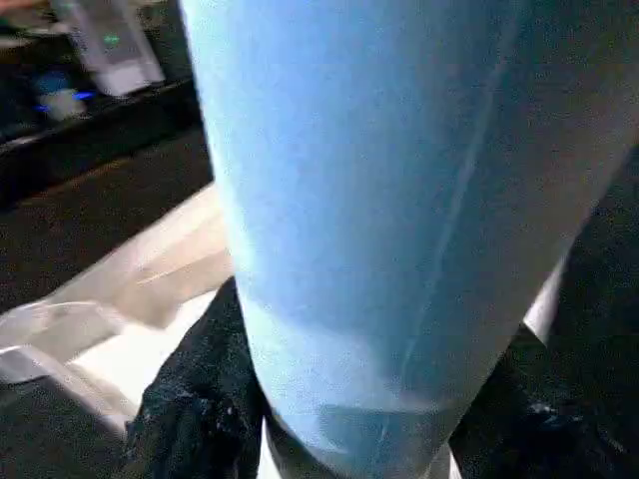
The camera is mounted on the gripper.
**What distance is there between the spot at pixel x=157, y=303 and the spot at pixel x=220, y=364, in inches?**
10.4 in

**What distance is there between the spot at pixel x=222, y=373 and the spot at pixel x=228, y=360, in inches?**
0.1 in

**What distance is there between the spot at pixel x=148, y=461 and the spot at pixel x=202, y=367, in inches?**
0.6 in

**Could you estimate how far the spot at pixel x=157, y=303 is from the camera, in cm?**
30.8 cm

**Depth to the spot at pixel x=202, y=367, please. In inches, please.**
2.7 in

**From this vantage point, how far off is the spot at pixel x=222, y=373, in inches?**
2.7 in

